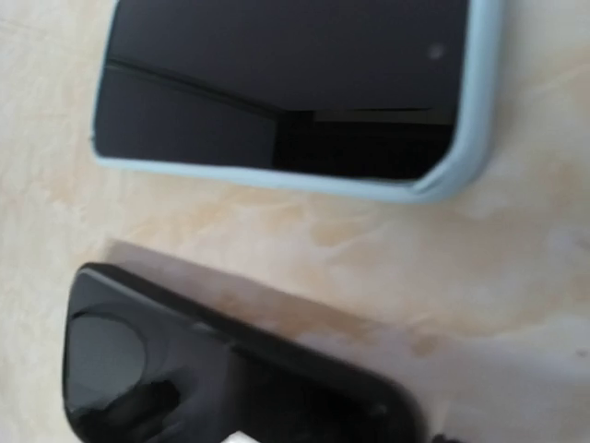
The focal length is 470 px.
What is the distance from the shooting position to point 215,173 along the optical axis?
128 mm

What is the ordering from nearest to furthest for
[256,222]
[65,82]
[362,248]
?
[362,248], [256,222], [65,82]

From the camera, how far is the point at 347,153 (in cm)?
10.1

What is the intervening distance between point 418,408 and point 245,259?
63mm

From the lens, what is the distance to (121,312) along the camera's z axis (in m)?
0.156

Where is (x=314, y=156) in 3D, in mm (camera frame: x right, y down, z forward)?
(6, -15, 107)

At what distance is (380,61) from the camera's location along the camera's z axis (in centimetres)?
9.7

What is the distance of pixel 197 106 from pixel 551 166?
0.314 ft

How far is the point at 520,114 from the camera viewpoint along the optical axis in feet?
0.291

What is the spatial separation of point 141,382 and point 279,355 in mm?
62

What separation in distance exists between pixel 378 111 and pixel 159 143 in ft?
0.256

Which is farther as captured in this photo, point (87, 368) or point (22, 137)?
point (22, 137)

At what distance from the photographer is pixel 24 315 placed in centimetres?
25.2

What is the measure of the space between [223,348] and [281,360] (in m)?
0.019

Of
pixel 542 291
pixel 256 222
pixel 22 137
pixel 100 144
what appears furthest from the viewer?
pixel 22 137

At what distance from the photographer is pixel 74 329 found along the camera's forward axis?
181 millimetres

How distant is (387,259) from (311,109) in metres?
0.039

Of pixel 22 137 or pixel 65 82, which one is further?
pixel 22 137

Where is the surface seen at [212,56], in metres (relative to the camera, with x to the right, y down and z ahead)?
(-0.023, -0.048, 0.132)

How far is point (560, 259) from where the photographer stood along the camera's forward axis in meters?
0.083

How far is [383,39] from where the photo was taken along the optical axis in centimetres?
9.6

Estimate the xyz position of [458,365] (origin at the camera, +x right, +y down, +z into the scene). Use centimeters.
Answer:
(3.6, 3.1, 9.5)

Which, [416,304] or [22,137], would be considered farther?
[22,137]
